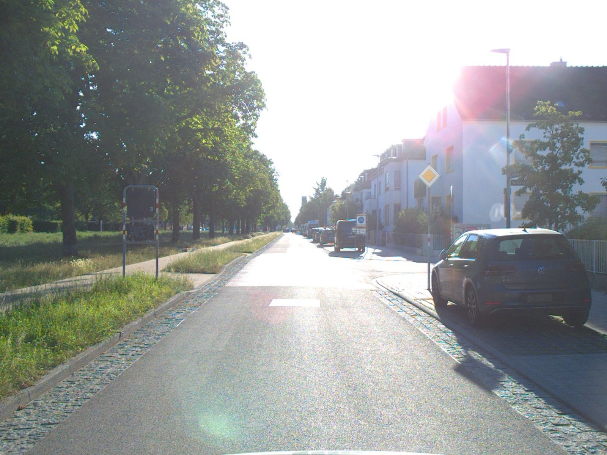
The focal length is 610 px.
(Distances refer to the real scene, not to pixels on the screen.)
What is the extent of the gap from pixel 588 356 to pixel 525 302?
174 centimetres

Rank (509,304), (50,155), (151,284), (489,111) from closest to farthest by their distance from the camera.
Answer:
(509,304) → (151,284) → (50,155) → (489,111)

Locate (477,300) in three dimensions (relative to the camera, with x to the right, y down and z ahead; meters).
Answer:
(2.58, 1.03, 9.08)

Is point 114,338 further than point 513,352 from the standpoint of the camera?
Yes

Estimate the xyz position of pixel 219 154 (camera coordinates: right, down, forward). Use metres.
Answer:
(-5.76, -4.80, 42.09)

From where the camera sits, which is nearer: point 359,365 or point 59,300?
point 359,365

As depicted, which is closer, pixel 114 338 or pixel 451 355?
pixel 451 355

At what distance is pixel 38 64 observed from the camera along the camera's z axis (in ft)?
43.9

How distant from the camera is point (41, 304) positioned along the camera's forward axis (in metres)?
8.41

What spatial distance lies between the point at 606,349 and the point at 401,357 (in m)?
2.68

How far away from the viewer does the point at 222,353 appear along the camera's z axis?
22.8 feet

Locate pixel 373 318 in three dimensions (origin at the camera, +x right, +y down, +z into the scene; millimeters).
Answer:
(1161, 1424, 10084)

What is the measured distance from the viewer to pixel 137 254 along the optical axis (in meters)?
26.2

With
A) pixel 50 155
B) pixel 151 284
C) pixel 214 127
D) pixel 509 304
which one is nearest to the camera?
pixel 509 304

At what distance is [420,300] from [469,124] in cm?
2535

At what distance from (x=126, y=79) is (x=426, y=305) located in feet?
45.0

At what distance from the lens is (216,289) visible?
49.3ft

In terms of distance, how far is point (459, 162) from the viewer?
36556mm

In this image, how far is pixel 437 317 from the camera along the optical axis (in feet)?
34.6

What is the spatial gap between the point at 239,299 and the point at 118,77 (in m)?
10.1

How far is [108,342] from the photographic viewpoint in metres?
7.76

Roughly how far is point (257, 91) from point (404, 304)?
19891 mm

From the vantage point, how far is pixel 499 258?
29.6 ft
